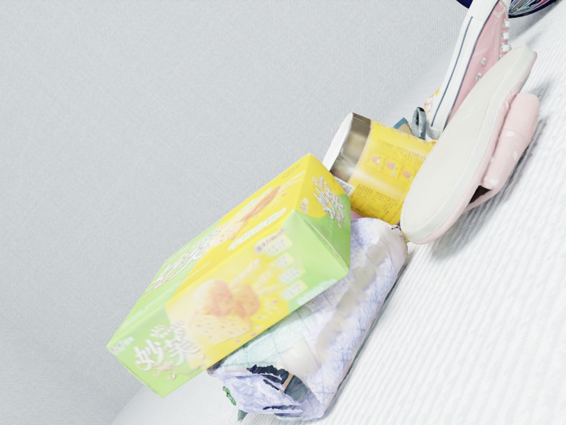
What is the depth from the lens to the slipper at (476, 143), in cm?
50.4
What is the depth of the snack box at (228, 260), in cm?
49.5
